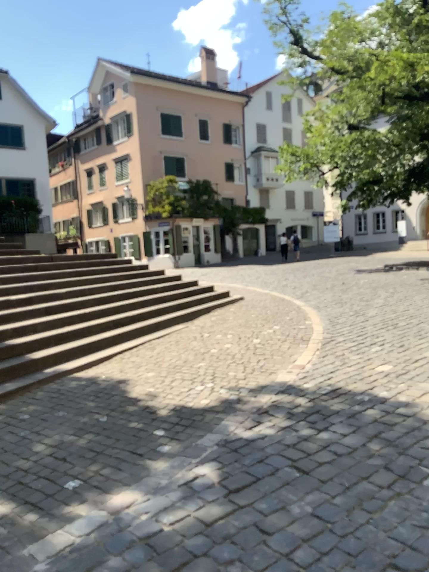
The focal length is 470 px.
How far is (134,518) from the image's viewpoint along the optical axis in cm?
261

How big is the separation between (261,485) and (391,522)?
761 millimetres

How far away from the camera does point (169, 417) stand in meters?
4.02

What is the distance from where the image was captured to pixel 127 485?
9.74 ft

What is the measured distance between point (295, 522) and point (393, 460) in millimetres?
949

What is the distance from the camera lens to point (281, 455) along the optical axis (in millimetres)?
3219

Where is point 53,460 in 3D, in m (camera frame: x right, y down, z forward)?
(-1.14, 1.24, 3.34)

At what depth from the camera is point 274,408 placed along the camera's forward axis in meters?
4.09

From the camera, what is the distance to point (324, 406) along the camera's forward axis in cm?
407

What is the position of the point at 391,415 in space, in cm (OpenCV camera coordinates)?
(140, 105, 378)

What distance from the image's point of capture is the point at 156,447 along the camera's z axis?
3500 mm

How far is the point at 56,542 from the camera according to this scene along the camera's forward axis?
2.42 metres

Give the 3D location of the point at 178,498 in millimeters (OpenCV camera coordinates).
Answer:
(-215, 1254, 2773)

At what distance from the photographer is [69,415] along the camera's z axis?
4.12 meters
